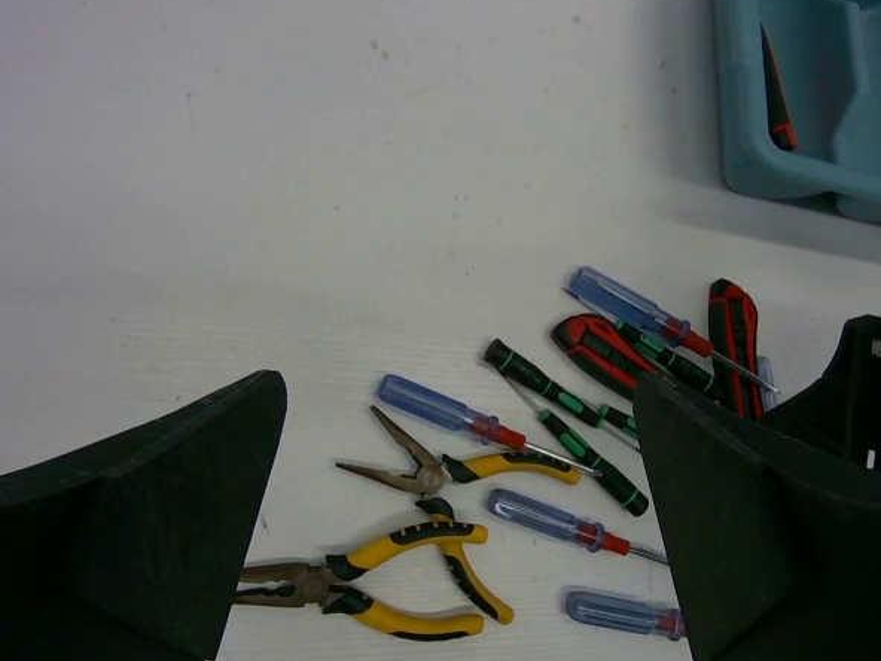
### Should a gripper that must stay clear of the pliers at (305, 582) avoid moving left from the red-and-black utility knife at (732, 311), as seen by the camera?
yes

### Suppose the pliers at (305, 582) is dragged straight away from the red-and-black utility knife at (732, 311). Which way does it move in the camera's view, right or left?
left

